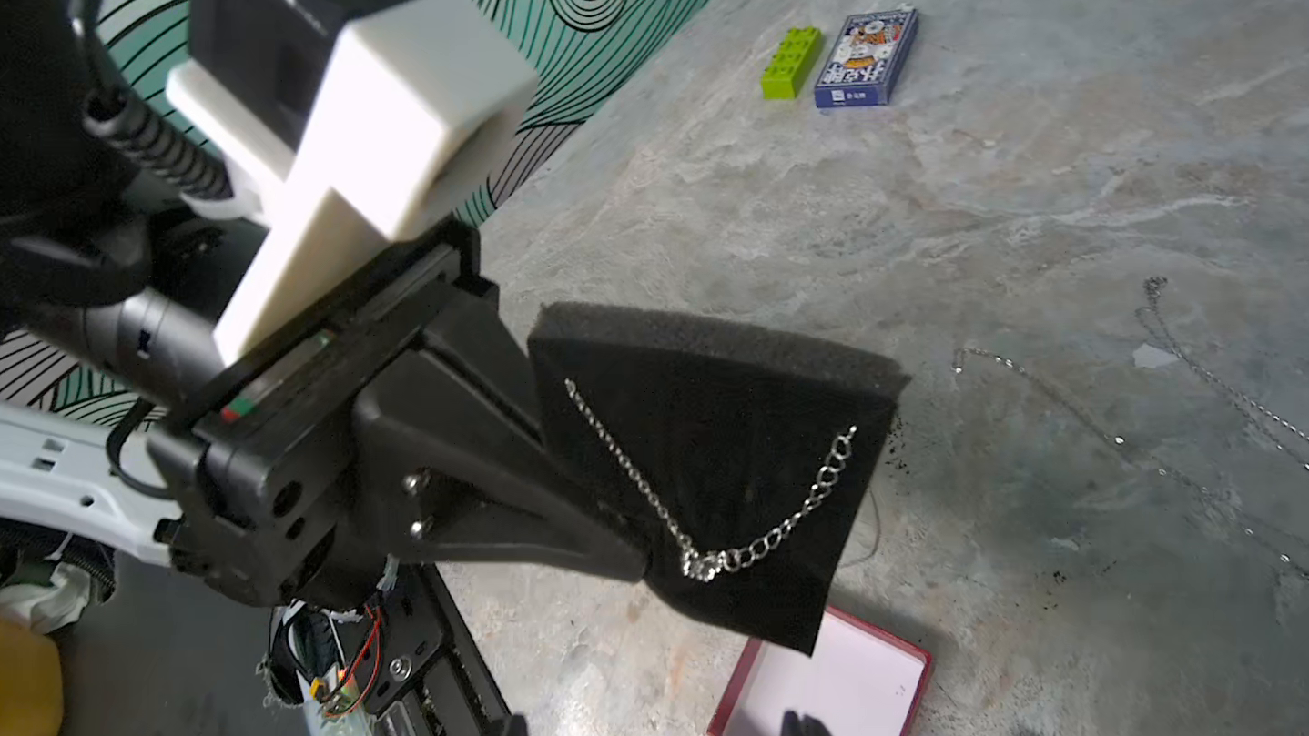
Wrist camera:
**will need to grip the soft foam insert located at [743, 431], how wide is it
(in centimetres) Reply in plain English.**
A gripper closing on the soft foam insert located at [743, 431] needs an opening of about 7.6 centimetres.

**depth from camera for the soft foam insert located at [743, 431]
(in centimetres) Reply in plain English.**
The camera is separated from the soft foam insert located at [743, 431] by 13.4 centimetres.

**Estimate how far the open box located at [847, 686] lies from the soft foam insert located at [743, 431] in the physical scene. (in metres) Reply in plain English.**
The vector from the soft foam insert located at [743, 431] to the open box located at [847, 686] has a length of 0.239 metres.

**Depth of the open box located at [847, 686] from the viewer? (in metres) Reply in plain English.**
The estimated depth of the open box located at [847, 686] from the camera is 0.316 metres.

